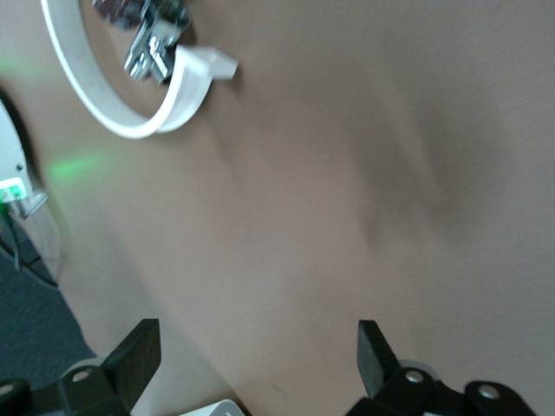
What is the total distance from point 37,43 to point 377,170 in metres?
0.348

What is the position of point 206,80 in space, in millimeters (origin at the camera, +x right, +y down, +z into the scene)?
(-43, -77, 197)

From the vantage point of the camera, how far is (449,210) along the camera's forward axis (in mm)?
156

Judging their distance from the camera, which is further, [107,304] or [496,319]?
[107,304]

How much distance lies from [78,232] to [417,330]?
1.412ft

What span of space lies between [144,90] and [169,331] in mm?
274

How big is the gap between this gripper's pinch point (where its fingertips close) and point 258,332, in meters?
0.129

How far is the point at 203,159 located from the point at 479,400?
0.207m

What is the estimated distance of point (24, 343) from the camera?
7.084 feet

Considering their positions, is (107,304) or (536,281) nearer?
(536,281)

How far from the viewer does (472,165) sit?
14.4 cm

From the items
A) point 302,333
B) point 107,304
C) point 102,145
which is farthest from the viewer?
point 107,304

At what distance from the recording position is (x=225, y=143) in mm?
224

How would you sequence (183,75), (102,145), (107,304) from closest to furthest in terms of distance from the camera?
(183,75)
(102,145)
(107,304)

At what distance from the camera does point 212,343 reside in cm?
34.3

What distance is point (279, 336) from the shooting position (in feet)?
0.890

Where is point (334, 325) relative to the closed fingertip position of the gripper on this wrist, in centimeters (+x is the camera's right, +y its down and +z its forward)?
(4.7, 1.6, 6.6)

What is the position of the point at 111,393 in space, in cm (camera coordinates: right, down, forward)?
(-4.6, 5.0, 9.1)

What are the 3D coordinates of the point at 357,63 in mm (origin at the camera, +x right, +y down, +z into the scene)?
(36, -69, 155)

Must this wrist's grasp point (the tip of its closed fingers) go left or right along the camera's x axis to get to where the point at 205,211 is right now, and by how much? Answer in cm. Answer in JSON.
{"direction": "left", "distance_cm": 4.9}

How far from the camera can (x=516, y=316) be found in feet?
0.514

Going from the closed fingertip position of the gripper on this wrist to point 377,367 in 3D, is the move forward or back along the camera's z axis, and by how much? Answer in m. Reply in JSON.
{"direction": "back", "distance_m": 0.045}

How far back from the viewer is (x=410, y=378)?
0.104 meters

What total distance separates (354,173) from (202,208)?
135 millimetres

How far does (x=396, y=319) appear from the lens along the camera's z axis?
0.197 m

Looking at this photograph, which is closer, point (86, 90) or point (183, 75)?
point (183, 75)
